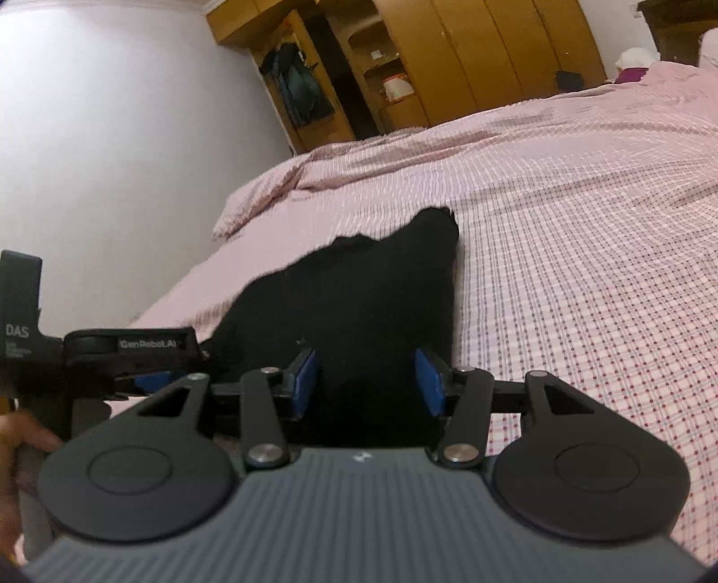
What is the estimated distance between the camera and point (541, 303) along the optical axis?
206mm

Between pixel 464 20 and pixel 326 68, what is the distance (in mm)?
1363

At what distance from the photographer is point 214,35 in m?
2.331

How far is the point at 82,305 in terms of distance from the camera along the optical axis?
1.211 m

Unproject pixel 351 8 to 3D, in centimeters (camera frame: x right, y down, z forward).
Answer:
(-13.9, -254.6, 235.0)

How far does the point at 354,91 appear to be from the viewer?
2.940 m

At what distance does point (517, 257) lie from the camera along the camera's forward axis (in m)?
0.270

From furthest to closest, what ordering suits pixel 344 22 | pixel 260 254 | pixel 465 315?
pixel 344 22, pixel 260 254, pixel 465 315

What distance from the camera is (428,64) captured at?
7.216 feet

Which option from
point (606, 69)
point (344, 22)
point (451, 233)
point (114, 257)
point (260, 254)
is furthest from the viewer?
point (344, 22)

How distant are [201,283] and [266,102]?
3.103m

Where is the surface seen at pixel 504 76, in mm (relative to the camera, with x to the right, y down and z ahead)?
(1076, -1595, 2085)

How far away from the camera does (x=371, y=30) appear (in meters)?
2.391

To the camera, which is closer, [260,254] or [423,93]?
[260,254]

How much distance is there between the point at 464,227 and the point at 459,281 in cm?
11.0

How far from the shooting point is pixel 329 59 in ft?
8.831

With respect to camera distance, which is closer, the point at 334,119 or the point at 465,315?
the point at 465,315

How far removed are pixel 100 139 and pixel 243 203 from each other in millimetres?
1318

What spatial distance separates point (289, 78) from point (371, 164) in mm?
2403

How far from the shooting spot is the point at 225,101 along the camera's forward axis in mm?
2441

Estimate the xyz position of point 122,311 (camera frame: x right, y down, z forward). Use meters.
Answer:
(-1.294, 0.160, 1.424)

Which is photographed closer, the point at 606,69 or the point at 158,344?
the point at 158,344

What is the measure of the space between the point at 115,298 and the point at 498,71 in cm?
299.5
